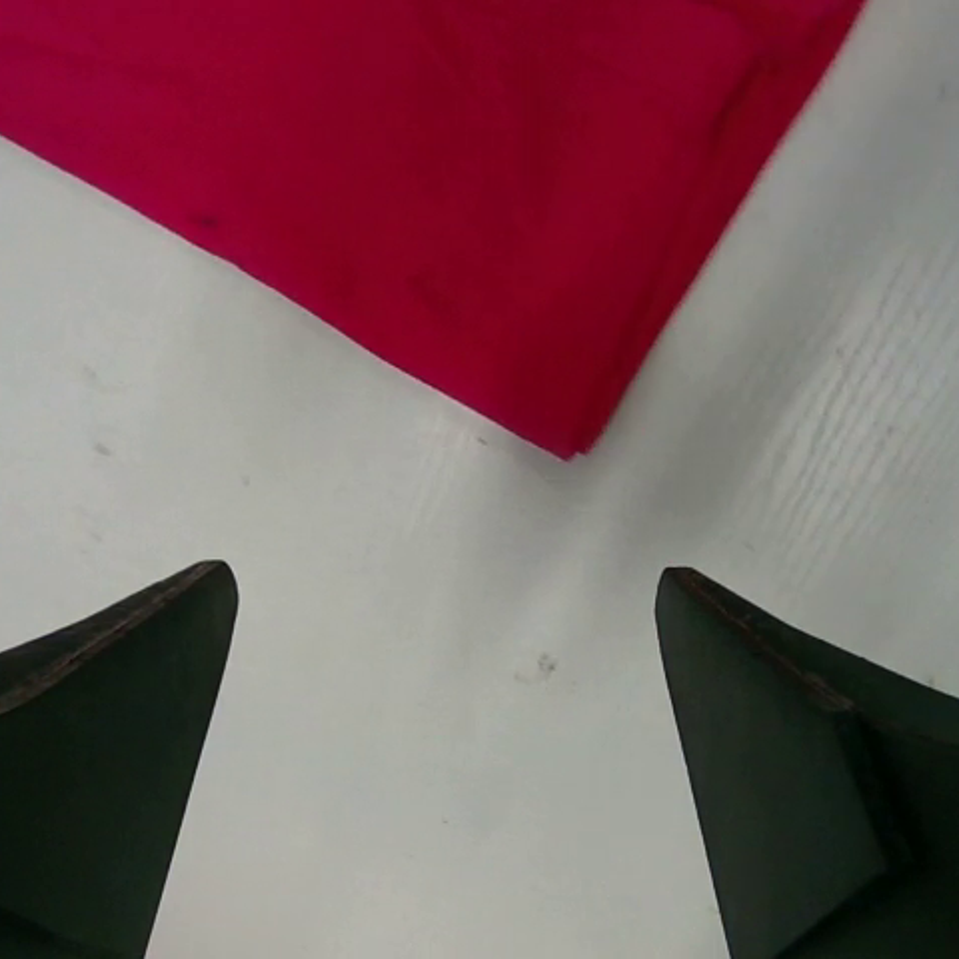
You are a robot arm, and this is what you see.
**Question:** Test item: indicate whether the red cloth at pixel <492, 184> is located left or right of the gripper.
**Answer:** right

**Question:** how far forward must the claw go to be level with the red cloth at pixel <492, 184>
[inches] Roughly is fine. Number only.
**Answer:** 6

